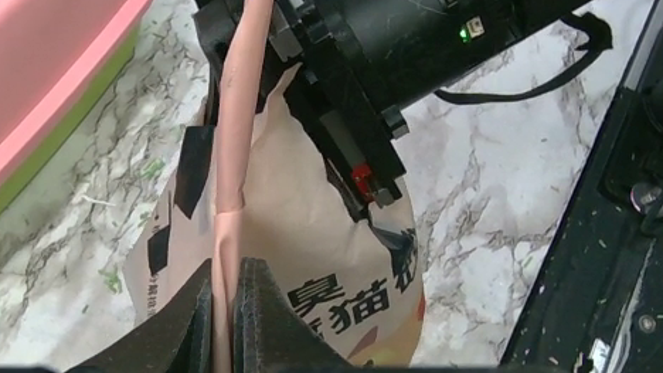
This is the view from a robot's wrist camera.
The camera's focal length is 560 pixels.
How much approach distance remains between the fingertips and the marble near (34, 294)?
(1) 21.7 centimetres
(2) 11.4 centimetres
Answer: (2)
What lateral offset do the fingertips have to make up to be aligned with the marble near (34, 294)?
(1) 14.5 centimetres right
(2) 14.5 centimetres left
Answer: (2)
